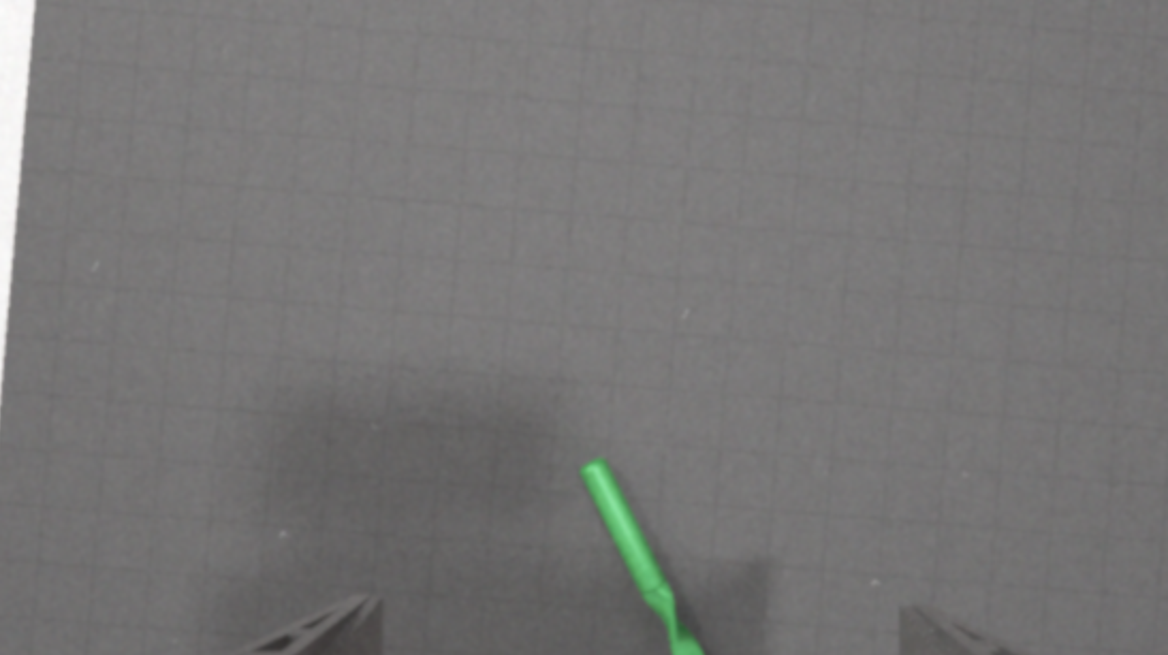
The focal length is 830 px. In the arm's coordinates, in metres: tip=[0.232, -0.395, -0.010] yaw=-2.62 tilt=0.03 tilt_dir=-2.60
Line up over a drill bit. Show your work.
Drill bit: at (656, 594)
Where the gripper would land: (630, 538)
Offset right in the image ~ 0.008 m
Offset up in the image ~ -0.015 m
Image right, in the arm's axes = (cos(yaw), sin(yaw)) = (cos(-2.62), sin(-2.62)) = (-0.867, -0.498)
Image up, in the arm's axes = (-sin(yaw), cos(yaw)) = (0.498, -0.867)
Move = offset right * image right + offset up * image up = 0.008 * (-0.867, -0.498) + (-0.015) * (0.498, -0.867) = (-0.014, 0.009) m
Target = tip + move = (0.232, -0.395) + (-0.014, 0.009) = (0.218, -0.386) m
Distance to move = sqrt((-0.014)**2 + 0.009**2) = 0.017 m
Already lined up (within 0.02 m)? 0.017 < 0.02, so yes
